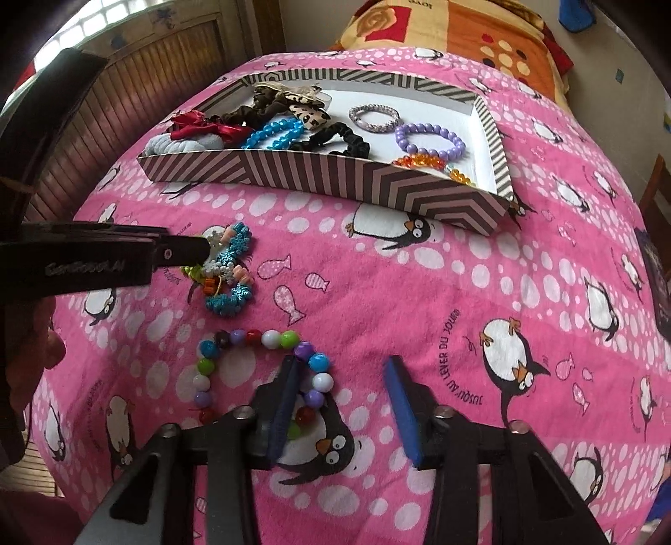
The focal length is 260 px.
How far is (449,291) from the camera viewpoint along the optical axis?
0.446ft

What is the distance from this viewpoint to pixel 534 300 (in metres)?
0.131

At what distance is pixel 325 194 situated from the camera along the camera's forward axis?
0.556 feet

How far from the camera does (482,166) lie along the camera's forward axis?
179 mm

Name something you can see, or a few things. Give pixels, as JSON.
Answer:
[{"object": "wooden slatted panel", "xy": [139, 84]}, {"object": "multicoloured bead bracelet", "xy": [252, 338]}]

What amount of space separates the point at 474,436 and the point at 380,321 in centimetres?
7.7

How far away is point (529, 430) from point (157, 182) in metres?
0.339

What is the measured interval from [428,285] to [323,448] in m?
0.100

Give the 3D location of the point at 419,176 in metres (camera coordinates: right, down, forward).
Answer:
(0.046, -0.068, 0.129)

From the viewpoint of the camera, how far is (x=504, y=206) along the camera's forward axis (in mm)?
123

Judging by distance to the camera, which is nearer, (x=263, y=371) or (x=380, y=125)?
(x=263, y=371)

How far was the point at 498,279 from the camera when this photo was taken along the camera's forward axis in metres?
0.138

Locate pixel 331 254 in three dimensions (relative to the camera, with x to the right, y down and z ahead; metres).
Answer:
(-0.003, -0.025, 0.149)

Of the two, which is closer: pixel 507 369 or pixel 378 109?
pixel 507 369

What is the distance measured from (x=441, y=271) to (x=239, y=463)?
5.36 inches

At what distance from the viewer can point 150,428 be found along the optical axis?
0.347ft

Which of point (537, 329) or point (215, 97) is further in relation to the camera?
point (215, 97)

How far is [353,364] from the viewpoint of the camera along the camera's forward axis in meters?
0.121
